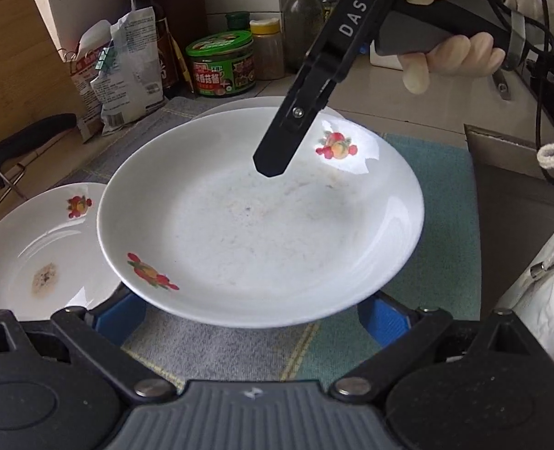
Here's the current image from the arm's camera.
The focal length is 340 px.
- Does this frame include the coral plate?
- No.
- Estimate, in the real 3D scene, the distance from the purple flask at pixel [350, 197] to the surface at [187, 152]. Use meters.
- No purple flask in this image.
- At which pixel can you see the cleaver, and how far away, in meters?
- Not in the image.
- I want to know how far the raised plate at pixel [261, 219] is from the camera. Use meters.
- 0.197 m.
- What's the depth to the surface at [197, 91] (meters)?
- 0.485 m.
